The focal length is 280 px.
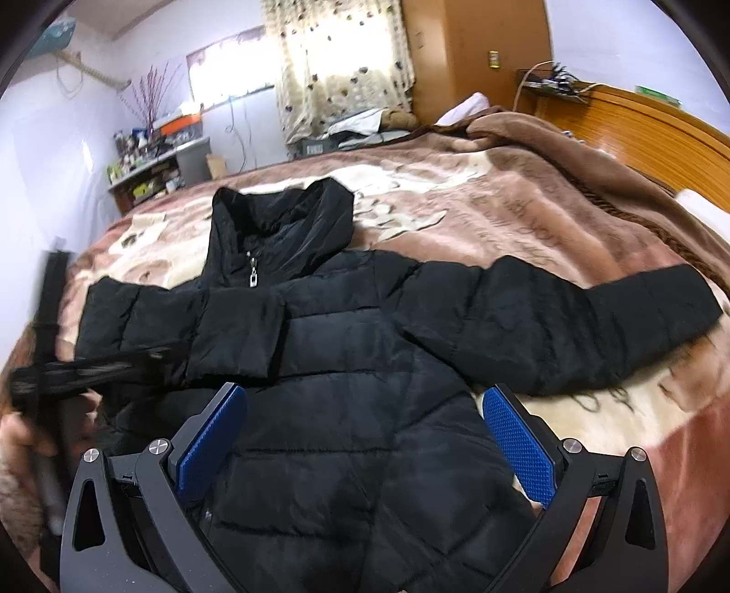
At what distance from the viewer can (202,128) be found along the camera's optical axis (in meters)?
1.486

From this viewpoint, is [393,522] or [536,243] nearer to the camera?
[393,522]

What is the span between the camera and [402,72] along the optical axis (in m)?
1.257

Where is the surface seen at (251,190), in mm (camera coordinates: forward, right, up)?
(836, -375, 389)

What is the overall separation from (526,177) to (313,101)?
4.978 feet

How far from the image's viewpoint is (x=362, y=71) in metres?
1.336

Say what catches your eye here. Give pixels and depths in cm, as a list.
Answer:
- sleeve (183,329): 27.6 cm

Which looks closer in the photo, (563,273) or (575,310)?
(575,310)

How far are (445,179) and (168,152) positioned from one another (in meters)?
1.686

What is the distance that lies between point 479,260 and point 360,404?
0.259 metres

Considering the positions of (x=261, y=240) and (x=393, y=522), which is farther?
(x=261, y=240)

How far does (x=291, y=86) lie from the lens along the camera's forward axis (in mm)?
1306

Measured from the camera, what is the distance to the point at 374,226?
0.494 m

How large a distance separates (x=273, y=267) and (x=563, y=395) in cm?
39.1

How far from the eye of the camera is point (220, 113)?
144.6 centimetres

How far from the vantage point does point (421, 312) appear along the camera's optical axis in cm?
29.3

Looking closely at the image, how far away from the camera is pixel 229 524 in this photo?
0.502 ft

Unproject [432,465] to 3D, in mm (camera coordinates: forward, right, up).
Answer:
(179, 51, -117)
